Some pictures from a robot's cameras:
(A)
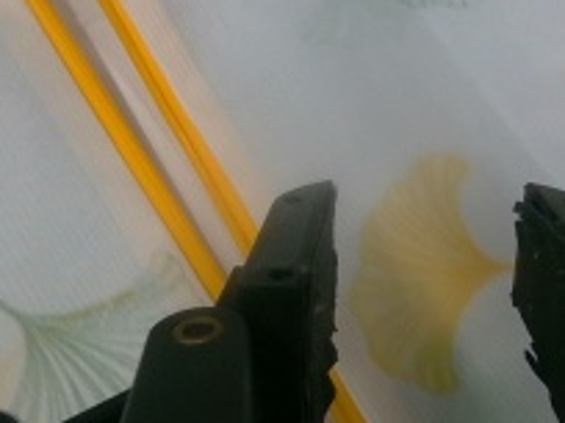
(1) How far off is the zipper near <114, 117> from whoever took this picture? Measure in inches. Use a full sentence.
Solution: The distance between the camera and the zipper near <114, 117> comes out to 6.3 inches.
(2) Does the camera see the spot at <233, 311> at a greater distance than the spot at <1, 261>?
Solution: no
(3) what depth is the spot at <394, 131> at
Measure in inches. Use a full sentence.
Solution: Along the camera's viewing axis, the spot at <394, 131> is 6.0 inches out.
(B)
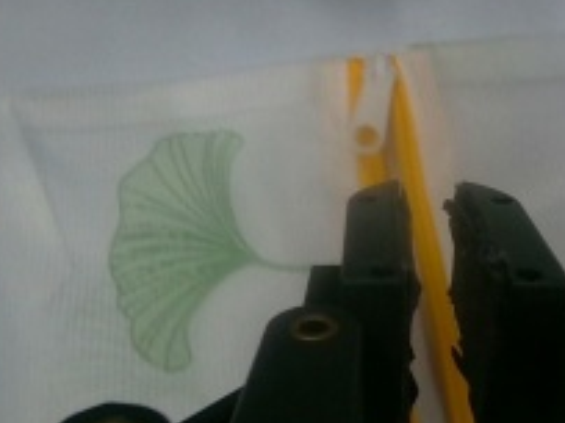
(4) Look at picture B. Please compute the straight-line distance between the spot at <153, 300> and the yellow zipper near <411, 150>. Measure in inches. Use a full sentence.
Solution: The segment joining the spot at <153, 300> and the yellow zipper near <411, 150> has a length of 2.7 inches.
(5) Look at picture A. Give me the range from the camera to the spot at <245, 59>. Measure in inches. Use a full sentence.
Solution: Looking through the camera, the spot at <245, 59> is about 6.4 inches away.
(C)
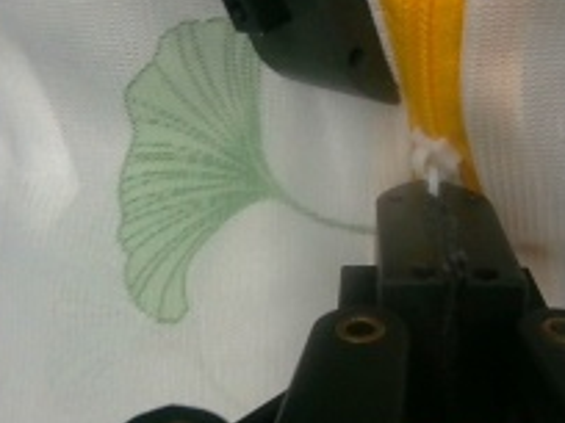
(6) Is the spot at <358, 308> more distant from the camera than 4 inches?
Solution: no
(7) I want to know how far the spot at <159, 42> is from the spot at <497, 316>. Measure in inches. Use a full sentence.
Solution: Measured point to point, the spot at <159, 42> and the spot at <497, 316> are 3.6 inches apart.
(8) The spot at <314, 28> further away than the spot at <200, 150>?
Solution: no
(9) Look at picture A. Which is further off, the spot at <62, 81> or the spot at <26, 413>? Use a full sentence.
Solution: Of the spot at <62, 81> and the spot at <26, 413>, the one with the larger depth is the spot at <62, 81>.
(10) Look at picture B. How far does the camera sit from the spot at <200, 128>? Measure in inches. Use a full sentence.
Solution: The spot at <200, 128> has a depth from the camera of 6.0 inches.
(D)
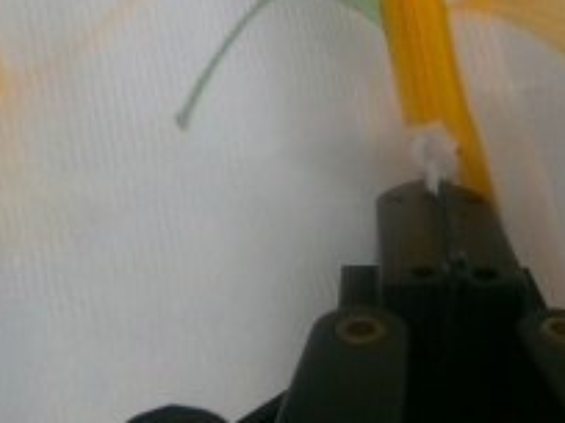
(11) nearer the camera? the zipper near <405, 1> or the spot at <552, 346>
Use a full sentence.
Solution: For the zipper near <405, 1> versus the spot at <552, 346>, closer to the camera is the spot at <552, 346>.
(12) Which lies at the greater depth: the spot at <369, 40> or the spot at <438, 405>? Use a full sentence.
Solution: Comparing the spot at <369, 40> with the spot at <438, 405>, the object at greater depth is the spot at <369, 40>.
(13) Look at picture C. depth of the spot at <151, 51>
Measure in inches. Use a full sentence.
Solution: Seen from the camera, the spot at <151, 51> lies at a depth of 5.1 inches.
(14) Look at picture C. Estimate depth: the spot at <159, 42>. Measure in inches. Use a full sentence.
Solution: The distance from the camera to the spot at <159, 42> is 5.1 inches.
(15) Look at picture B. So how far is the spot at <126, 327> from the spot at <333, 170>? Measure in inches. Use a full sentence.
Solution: Taking depth into account, the spot at <126, 327> and the spot at <333, 170> are 2.3 inches apart.
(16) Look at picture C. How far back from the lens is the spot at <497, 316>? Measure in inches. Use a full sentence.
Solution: The spot at <497, 316> sits 2.8 inches from the camera.
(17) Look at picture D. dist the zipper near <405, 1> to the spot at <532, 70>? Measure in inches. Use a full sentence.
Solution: Going straight from the zipper near <405, 1> to the spot at <532, 70> covers 1.3 inches.
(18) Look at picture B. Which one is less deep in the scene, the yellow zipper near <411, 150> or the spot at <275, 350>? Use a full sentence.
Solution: Between the yellow zipper near <411, 150> and the spot at <275, 350>, the lens is nearest to the spot at <275, 350>.
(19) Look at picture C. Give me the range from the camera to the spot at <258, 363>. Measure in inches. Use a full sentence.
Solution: The depth of the spot at <258, 363> is 4.6 inches.
